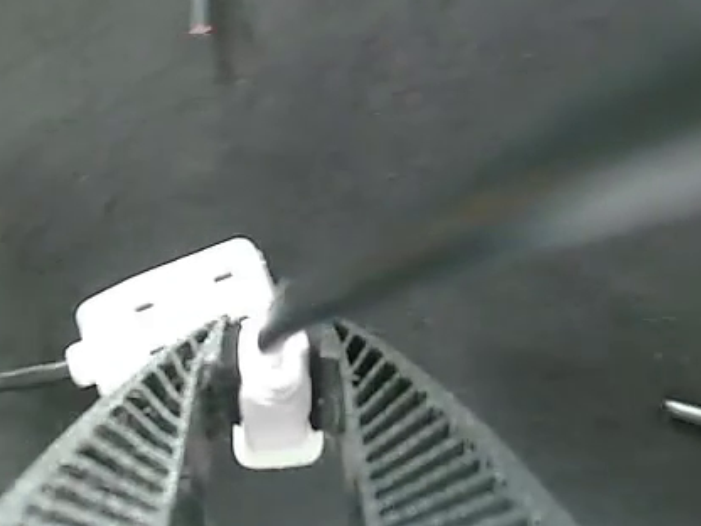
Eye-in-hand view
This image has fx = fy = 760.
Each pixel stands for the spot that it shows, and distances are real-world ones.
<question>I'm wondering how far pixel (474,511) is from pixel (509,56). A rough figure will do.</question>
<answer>Around 0.17m, point to point.</answer>
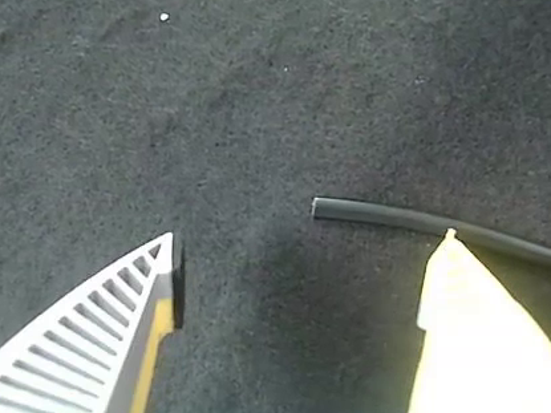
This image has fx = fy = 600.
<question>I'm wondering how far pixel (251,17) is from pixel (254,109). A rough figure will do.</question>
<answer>Around 0.03m, point to point.</answer>
